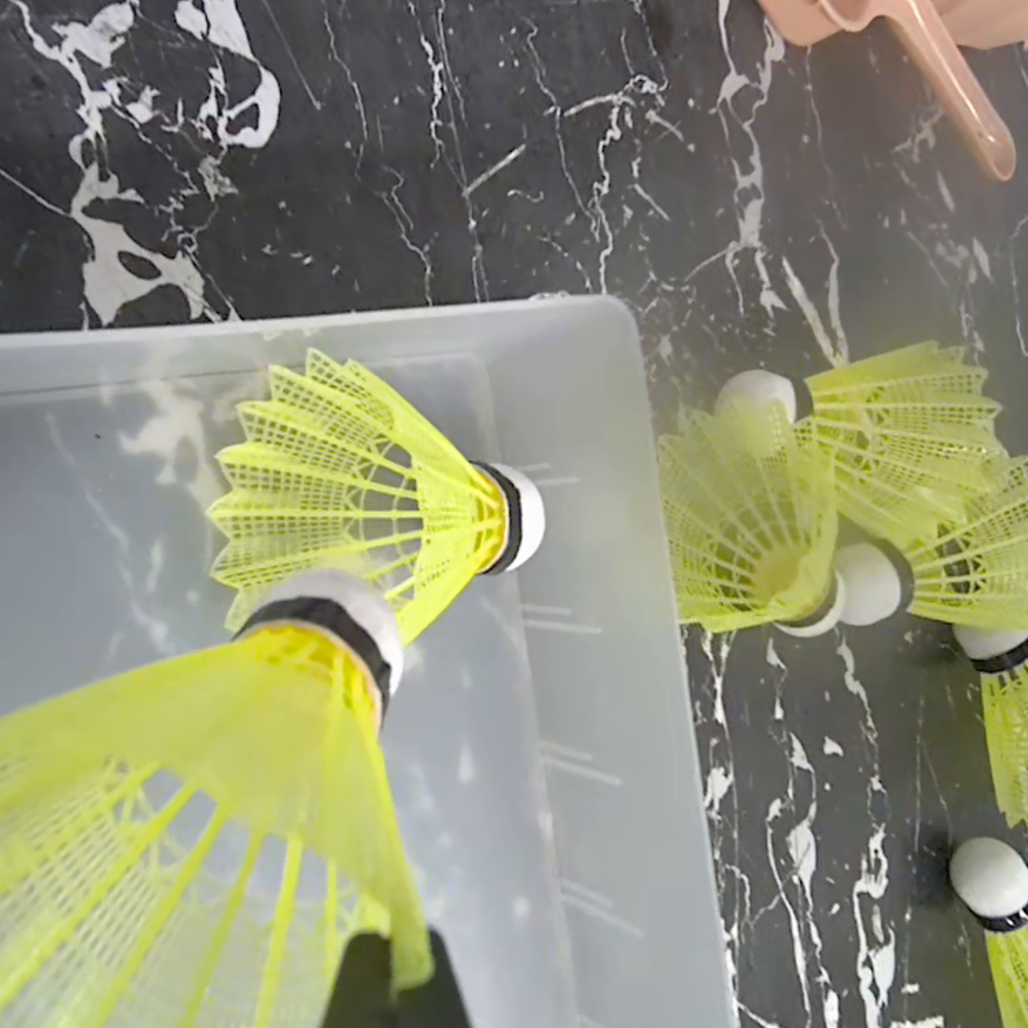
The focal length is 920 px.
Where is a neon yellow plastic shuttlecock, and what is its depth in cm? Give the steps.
Location: (899, 413)
Edge pixels: (852, 363), (881, 537)
Size in pixels = √((881 - 852)² + (537 - 363)²) = 176 px
True size ≈ 5.2 cm
Distance = focal length × true size / size in pixels = 920 × 5.2 / 176 = 27.2 cm
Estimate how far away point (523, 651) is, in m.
0.25
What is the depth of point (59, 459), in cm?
19.6
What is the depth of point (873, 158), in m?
0.36
